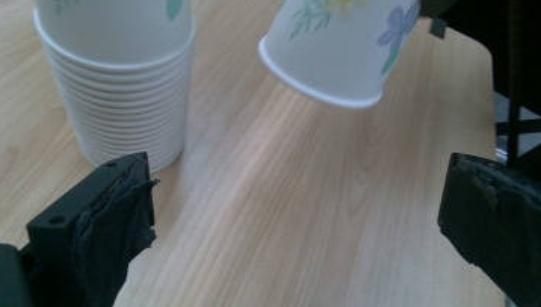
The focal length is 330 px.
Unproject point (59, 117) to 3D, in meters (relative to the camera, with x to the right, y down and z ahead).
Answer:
(-0.148, -0.025, 0.224)

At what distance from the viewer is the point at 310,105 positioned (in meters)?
0.30

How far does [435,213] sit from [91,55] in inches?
10.28

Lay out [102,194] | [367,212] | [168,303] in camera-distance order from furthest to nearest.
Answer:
1. [367,212]
2. [168,303]
3. [102,194]

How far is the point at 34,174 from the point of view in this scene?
197 millimetres

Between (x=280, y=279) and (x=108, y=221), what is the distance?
150mm

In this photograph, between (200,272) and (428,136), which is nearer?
(200,272)

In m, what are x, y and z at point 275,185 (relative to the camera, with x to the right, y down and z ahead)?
(0.004, 0.023, 0.239)

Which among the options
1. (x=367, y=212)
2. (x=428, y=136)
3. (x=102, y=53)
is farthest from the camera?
(x=428, y=136)

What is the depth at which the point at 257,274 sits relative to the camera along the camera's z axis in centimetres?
19.9

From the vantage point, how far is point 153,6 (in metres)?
0.13

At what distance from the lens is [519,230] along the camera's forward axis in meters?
0.06

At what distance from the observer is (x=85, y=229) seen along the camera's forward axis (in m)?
0.07

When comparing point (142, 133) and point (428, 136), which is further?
point (428, 136)

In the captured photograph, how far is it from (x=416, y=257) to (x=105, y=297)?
22.3 cm

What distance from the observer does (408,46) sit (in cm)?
40.3

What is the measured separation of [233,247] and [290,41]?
0.13 m

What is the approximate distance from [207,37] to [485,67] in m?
0.35

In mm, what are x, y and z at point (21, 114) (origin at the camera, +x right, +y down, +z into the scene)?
(-170, -27, 218)

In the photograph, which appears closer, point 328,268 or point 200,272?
point 200,272

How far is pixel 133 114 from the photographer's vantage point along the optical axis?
0.544ft

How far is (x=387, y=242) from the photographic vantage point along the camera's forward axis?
0.24m

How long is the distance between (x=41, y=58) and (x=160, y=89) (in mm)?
157
